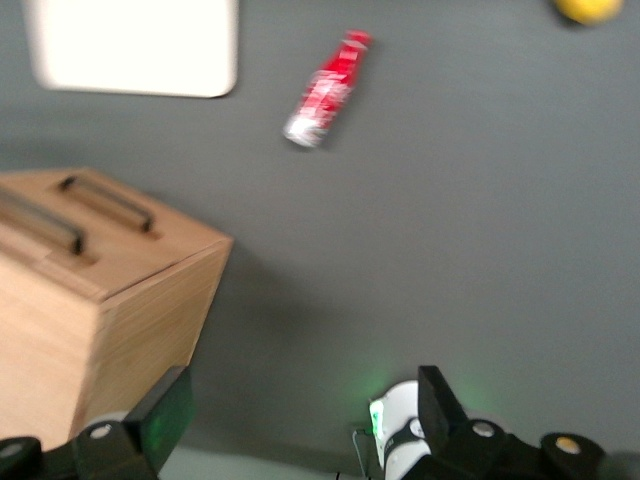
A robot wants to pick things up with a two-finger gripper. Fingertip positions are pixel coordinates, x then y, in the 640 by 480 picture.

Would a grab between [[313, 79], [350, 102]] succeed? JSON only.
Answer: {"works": true}

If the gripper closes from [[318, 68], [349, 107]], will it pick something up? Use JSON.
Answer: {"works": true}

